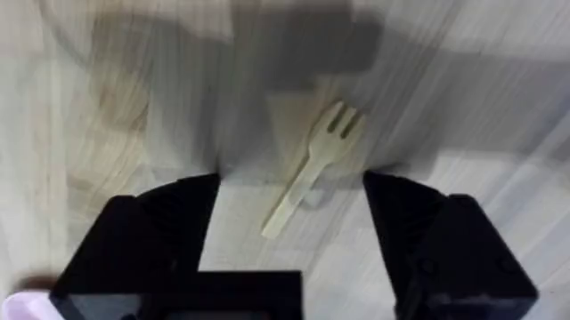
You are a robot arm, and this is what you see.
Prompt: What's the distance between the spot at [363, 53] and the spot at [519, 31], in inches? Leave out the unit.
Response: 3.0

Prompt: Taking depth into account, what's the distance between the pale wooden fork at [311, 166] and the spot at [222, 168], in inches? Leave out the unit.
Response: 2.2

Prompt: camera to the spot at [93, 180] distance pls
In inches, please. Leave out the unit.
Response: 8.2

Prompt: Roughly how much farther back than the spot at [336, 52] is the spot at [483, 154], in inches? Leave out the unit.
Response: 1.3

Prompt: Tell which is farther away: the spot at [481, 30] or the pale wooden fork at [311, 166].
Response: pale wooden fork at [311, 166]

Prompt: In the actual world, the spot at [483, 154] is how far from the spot at [336, 52], in inches? Leave out the unit.
Response: 4.5

Prompt: Which of the two, the spot at [222, 168] or the spot at [519, 31], is further from the camera?
Response: spot at [222, 168]

Prompt: what depth is the spot at [363, 53] at
In inches, please. Leave out the unit.
Response: 6.6

